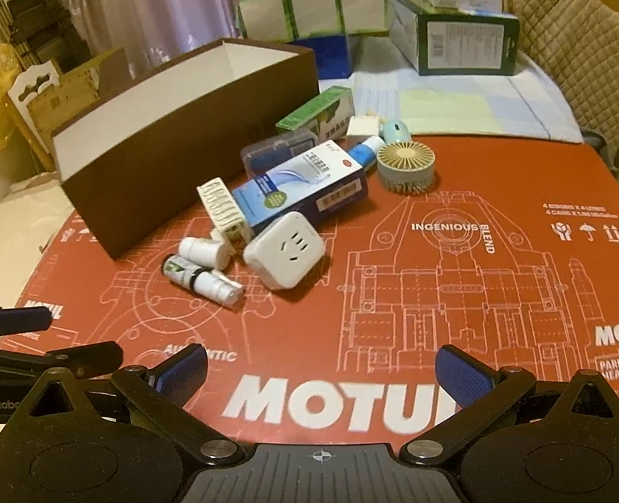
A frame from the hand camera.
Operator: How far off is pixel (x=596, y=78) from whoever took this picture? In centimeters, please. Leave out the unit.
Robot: 58.8
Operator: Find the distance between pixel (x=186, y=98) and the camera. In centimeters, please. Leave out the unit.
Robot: 55.5
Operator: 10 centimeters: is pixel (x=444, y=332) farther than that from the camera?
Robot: yep
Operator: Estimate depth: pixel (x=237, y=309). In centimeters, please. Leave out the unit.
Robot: 30.1
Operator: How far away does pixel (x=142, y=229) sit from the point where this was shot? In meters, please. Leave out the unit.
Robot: 0.379
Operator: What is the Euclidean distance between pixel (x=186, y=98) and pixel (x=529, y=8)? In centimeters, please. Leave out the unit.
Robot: 76.5
